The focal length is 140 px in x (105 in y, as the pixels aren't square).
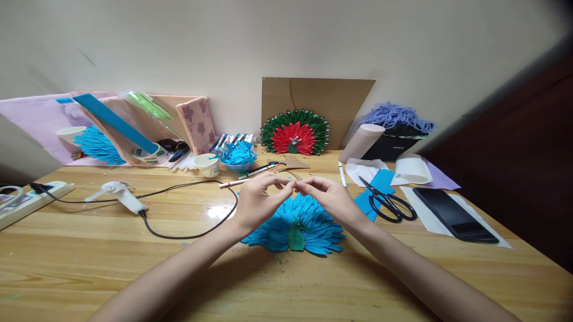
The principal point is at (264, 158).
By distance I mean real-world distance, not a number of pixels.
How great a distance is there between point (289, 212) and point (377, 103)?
519 millimetres

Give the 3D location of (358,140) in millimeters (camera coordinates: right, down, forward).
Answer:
(275, -69, 411)

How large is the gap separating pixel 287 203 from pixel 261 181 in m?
0.182

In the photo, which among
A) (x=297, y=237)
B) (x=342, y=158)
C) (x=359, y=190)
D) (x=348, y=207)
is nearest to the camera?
(x=348, y=207)

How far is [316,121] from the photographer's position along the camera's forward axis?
18.37 inches

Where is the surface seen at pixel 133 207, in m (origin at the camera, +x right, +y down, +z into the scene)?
(-0.293, 0.147, 0.320)

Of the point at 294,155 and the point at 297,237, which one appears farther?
the point at 294,155

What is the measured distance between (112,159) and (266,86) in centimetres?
58.0

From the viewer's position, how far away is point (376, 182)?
41.5 cm

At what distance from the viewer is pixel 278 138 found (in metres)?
0.508

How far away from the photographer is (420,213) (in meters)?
0.341

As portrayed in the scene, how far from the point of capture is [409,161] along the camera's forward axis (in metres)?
0.469

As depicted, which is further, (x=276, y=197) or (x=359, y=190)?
(x=359, y=190)

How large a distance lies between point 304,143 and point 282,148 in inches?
3.25

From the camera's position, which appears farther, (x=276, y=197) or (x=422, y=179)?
(x=422, y=179)

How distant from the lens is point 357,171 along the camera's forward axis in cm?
45.6

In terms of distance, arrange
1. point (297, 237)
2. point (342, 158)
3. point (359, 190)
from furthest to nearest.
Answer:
point (342, 158) → point (359, 190) → point (297, 237)

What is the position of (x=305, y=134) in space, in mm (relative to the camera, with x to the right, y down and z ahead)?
(146, -110, 494)

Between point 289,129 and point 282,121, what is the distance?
0.043 metres

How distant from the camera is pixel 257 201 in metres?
0.195

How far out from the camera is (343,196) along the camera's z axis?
0.214m

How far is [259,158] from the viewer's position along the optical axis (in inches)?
19.72

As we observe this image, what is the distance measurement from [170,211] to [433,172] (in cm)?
78.4
